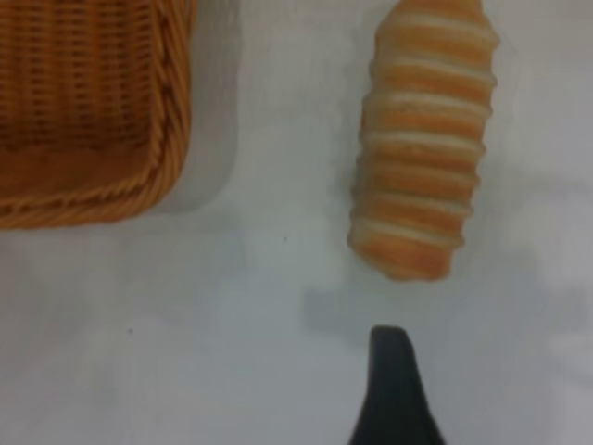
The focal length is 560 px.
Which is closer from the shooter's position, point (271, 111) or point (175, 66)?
point (175, 66)

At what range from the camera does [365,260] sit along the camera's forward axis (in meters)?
0.289

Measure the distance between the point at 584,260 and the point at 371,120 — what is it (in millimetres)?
141

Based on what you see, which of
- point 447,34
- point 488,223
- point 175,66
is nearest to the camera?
point 175,66

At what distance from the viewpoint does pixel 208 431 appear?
12.71 inches

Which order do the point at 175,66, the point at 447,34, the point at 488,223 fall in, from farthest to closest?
the point at 488,223 → the point at 447,34 → the point at 175,66

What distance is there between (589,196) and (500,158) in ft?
0.169

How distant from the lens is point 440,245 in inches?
10.86

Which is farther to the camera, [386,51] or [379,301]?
[379,301]

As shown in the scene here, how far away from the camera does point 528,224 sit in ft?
1.017

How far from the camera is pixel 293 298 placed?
31.7 centimetres

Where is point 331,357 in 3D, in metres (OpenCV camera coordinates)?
(0.022, 0.073, 0.317)

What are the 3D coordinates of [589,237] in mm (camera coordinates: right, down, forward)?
(161, 6, 308)

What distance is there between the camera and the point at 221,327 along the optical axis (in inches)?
12.60

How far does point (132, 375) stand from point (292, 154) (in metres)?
0.155

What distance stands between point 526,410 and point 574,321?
5.5cm

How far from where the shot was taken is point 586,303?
31.0 cm

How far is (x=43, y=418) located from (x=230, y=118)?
0.668ft

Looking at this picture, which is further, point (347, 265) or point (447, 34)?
point (347, 265)

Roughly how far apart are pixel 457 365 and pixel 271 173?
149 millimetres

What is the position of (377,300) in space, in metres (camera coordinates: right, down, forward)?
(0.048, 0.041, 0.315)

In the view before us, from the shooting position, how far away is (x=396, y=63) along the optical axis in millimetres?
278

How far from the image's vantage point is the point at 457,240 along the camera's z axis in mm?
281
